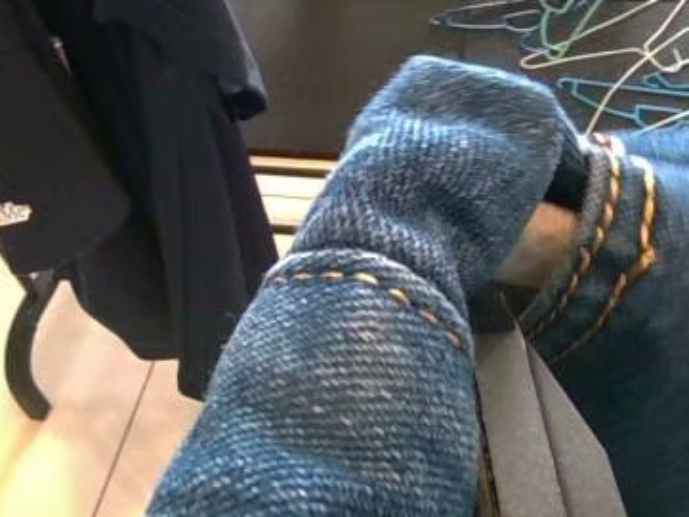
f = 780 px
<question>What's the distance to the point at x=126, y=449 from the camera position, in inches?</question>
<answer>Depth: 38.2 inches.</answer>
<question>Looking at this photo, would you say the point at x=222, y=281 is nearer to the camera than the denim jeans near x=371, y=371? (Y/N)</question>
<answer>N.</answer>
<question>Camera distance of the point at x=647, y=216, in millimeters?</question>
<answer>102 millimeters from the camera.</answer>
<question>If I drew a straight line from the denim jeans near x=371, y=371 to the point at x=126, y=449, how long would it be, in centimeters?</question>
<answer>Best guess: 96.3 centimeters.</answer>
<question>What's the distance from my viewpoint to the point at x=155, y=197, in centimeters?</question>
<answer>About 59.8 centimeters from the camera.</answer>
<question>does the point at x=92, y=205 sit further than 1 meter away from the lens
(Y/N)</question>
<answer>N.</answer>
